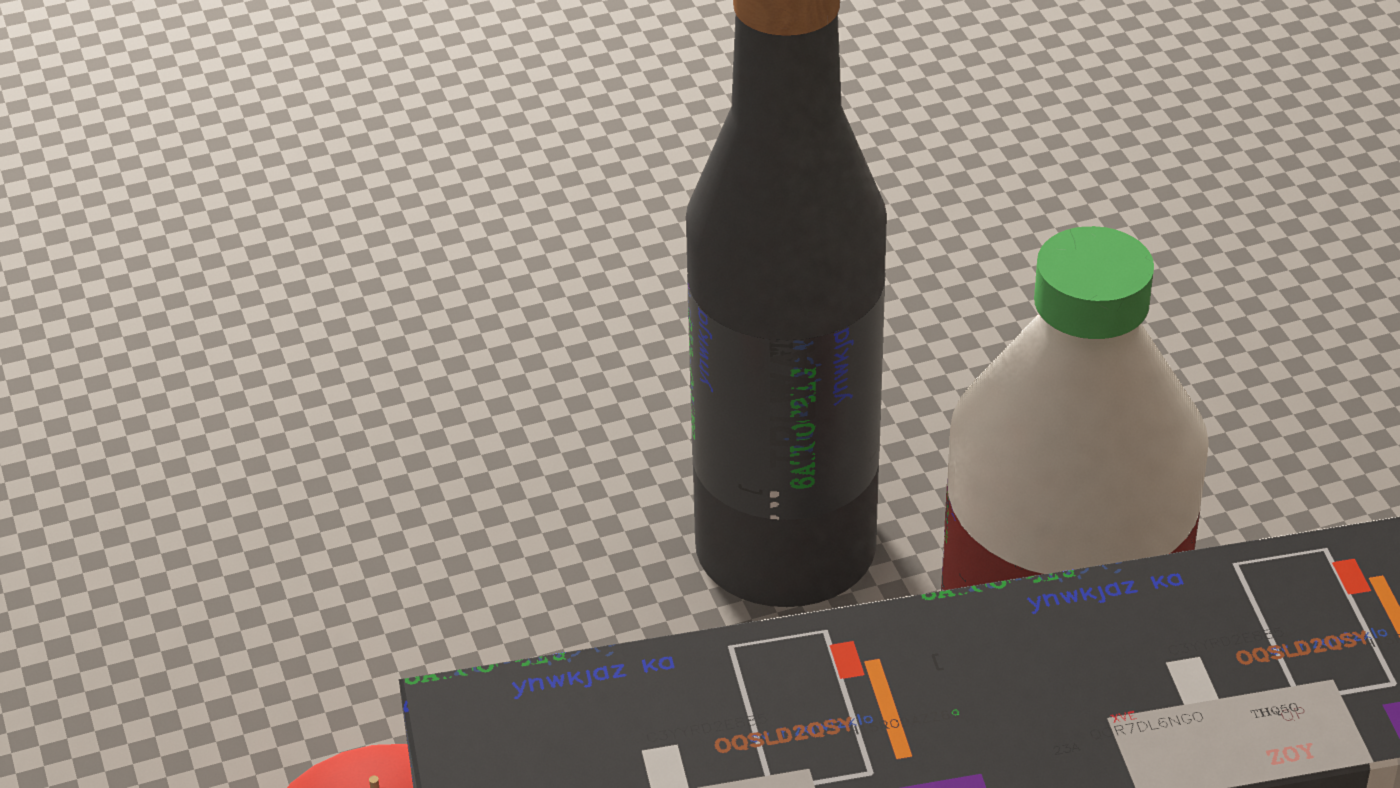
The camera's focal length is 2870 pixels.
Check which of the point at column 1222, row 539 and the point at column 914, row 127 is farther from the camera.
the point at column 914, row 127
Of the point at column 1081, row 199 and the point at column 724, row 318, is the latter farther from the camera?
no
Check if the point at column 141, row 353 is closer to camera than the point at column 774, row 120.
no
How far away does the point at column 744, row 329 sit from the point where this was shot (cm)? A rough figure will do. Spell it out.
eighty-five centimetres
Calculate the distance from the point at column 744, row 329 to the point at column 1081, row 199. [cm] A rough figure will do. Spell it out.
twenty-seven centimetres
